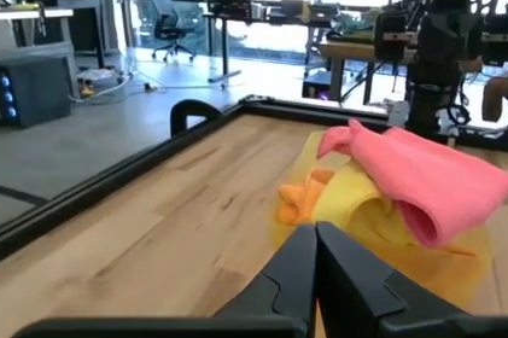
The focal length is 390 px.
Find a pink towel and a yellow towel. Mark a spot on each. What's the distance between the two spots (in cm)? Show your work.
Pink towel: pixel (448, 190), depth ~ 29.0 cm
Yellow towel: pixel (448, 269), depth ~ 31.1 cm
Offset across the image ~ 6.5 cm
Depth offset = 31.1 - 29.0 = 2.1 cm
Straight-line distance = sqrt(offset across the image**2 + depth offset**2) = sqrt(6.5**2 + 2.1**2) = 6.8 cm
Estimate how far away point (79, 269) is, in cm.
36.3
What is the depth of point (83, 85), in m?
3.964
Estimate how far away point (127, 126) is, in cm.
330.0
